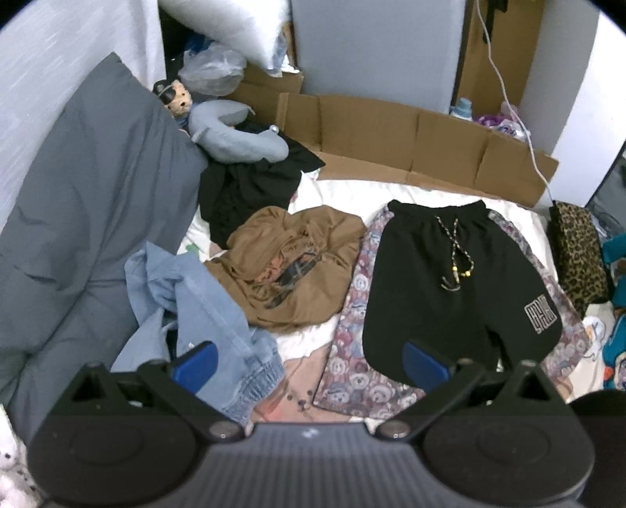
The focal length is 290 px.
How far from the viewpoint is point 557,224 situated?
2.001ft

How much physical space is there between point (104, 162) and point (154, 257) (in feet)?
0.734

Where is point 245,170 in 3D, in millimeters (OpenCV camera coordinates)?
(-165, -261, 668)

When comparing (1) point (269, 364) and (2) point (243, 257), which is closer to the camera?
(1) point (269, 364)

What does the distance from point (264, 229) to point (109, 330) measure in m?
0.400

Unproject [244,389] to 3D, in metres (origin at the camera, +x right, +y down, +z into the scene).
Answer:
(-0.105, 0.174, 0.416)

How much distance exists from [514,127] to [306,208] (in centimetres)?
66.3

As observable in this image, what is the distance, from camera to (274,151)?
2.261 feet

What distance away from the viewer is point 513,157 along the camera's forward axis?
24.75 inches

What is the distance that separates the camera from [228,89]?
681mm

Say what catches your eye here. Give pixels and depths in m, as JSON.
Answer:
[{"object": "crumpled brown shirt", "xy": [294, 262], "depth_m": 0.583}, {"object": "neck pillow", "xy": [239, 136], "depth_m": 0.635}, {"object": "bear-print cloth", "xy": [352, 324], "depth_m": 0.572}, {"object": "grey duvet", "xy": [86, 219], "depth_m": 0.421}, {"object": "black garment", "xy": [247, 191], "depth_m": 0.660}]

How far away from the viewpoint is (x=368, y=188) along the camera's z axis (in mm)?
768

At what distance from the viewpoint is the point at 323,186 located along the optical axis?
77.2 cm

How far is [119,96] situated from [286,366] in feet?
2.197

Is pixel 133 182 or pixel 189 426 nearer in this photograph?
pixel 189 426

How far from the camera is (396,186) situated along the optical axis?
30.45 inches

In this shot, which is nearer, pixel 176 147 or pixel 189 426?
pixel 189 426

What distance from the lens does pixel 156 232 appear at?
0.586m
